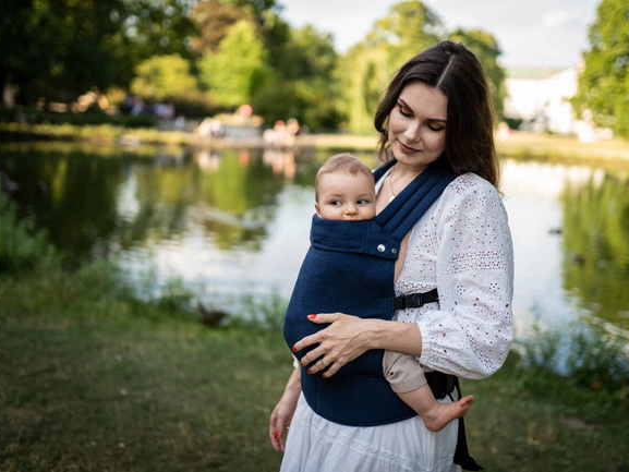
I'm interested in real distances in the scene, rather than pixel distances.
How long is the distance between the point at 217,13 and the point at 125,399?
60.2 m

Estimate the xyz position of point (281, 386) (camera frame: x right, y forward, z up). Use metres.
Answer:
(-0.24, 5.05, -1.13)

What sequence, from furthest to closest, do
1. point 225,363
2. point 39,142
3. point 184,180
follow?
point 39,142 → point 184,180 → point 225,363

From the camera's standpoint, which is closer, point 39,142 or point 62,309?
point 62,309

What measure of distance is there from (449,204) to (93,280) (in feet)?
21.8

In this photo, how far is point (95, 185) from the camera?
18.1m

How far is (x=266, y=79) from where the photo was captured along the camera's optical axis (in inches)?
2045

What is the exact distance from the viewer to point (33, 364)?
15.3ft

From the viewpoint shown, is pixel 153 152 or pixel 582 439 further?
pixel 153 152

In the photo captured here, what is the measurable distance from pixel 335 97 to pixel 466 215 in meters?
46.9

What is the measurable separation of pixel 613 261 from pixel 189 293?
7911mm

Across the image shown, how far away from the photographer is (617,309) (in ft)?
28.9

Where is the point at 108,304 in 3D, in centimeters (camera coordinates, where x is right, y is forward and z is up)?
(-207, 681, -69)

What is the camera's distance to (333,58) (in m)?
74.0

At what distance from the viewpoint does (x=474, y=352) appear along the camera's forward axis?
1.68 m

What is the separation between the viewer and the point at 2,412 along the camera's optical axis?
3771 mm

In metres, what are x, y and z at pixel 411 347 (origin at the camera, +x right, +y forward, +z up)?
(0.25, 1.70, -0.28)

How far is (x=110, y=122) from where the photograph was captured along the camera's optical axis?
121 feet

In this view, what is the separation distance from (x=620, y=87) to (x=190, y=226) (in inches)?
349

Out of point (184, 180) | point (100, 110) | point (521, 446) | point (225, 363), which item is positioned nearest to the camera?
point (521, 446)

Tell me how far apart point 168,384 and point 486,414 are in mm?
2232

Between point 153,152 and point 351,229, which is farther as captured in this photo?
point 153,152

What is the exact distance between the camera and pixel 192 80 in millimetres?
49363
